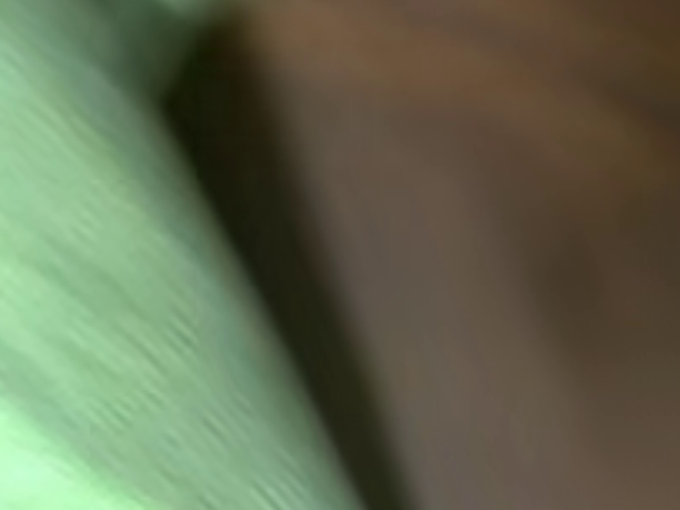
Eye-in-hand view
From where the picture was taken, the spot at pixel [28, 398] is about 198 millimetres away.
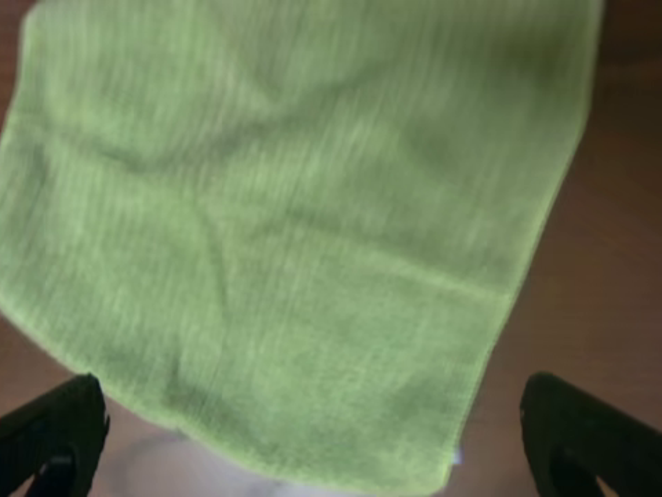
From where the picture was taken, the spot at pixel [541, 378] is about 92 millimetres away.
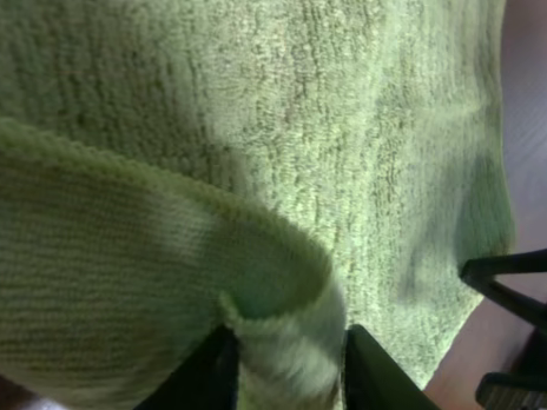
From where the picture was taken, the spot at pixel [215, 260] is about 100 millimetres away.
